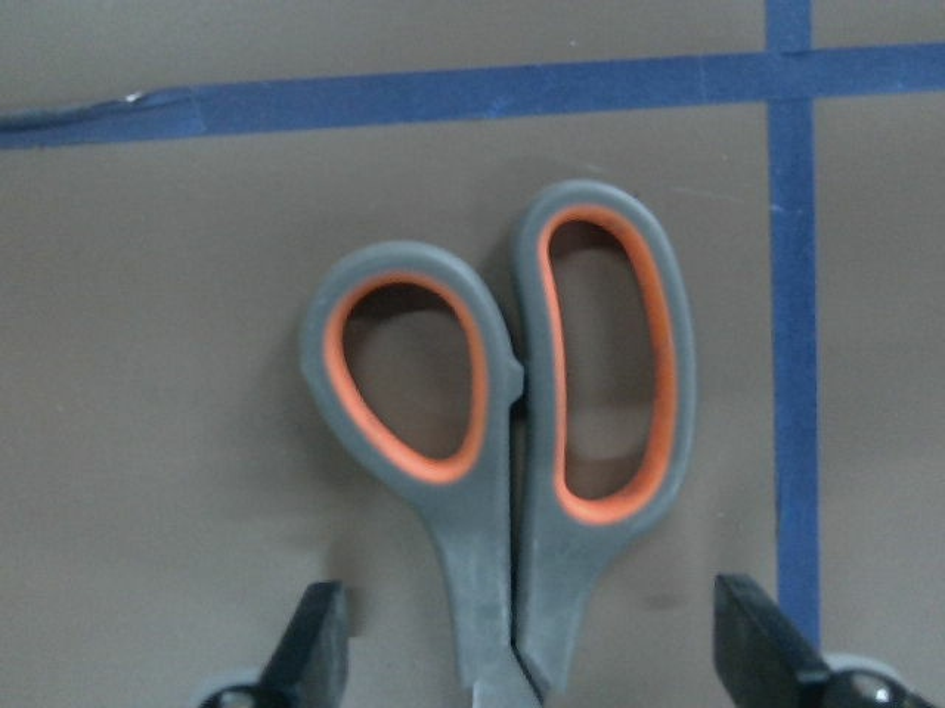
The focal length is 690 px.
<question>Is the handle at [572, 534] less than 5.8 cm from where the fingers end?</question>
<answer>yes</answer>
